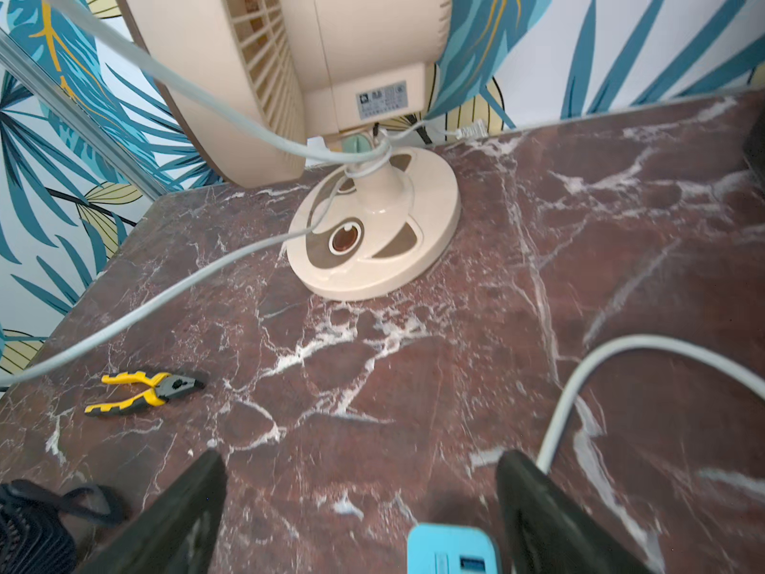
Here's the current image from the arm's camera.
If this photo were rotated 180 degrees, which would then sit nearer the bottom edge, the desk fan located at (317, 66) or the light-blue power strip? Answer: the desk fan
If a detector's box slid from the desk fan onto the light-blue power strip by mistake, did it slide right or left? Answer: right
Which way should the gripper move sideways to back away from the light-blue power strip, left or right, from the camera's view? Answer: left
